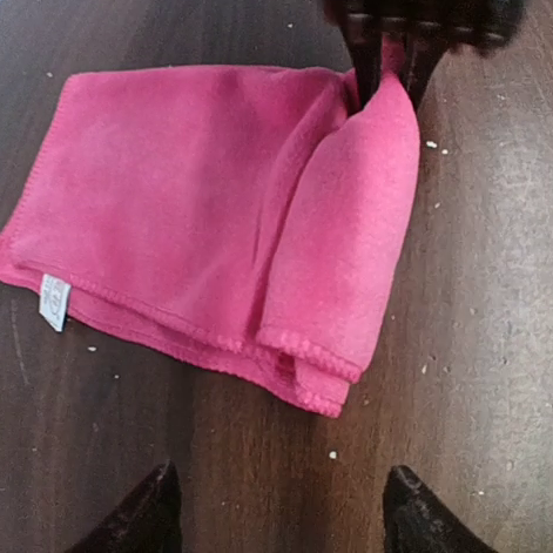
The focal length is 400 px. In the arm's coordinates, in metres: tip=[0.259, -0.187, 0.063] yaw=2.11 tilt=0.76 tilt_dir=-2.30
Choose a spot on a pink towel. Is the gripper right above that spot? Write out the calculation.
Pink towel: pixel (218, 215)
Spot straight below the gripper: (320, 458)
Error right in the image ≈ -0.042 m
Error up in the image ≈ 0.102 m
Image right, in the arm's axes = (cos(yaw), sin(yaw)) = (cos(2.11), sin(2.11)) = (-0.513, 0.858)
Image up, in the arm's axes = (-sin(yaw), cos(yaw)) = (-0.858, -0.513)
Move = error right × image right + error up × image up = -0.042 × (-0.513, 0.858) + 0.102 × (-0.858, -0.513) = (-0.066, -0.088) m
New position = tip + move = (0.259, -0.187) + (-0.066, -0.088) = (0.193, -0.275) m
Length of the move = √((-0.066)² + (-0.088)²) = 0.110 m
Lined up (within 0.02 m)? 0.110 ≥ 0.02, so no
